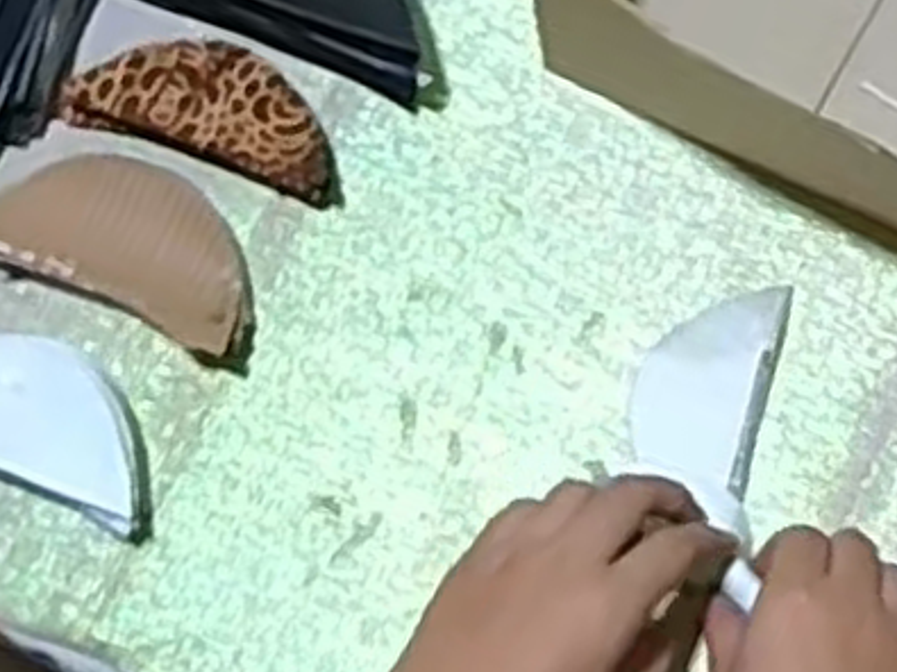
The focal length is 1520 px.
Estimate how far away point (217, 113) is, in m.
0.61
